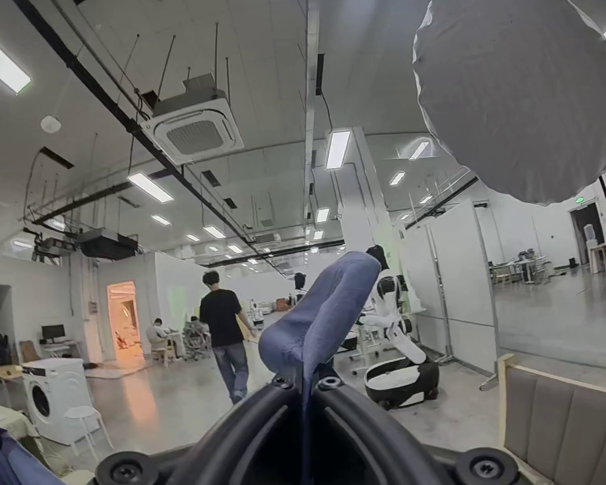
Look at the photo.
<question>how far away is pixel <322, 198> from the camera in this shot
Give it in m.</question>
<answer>The range from the camera to pixel <322, 198> is 7.60 m.</answer>
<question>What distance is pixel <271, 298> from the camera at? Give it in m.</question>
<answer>Looking through the camera, pixel <271, 298> is about 7.72 m away.</answer>
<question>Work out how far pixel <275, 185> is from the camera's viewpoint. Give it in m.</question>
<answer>Pixel <275, 185> appears at a camera distance of 8.33 m.</answer>
